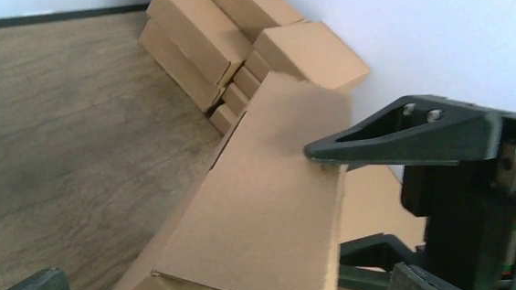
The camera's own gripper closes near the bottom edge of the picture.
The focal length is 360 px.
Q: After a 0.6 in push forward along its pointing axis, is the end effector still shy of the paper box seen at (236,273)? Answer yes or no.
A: Yes
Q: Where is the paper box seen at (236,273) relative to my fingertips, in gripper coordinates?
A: Right 0.1 in, down 1.0 in and forward 1.3 in
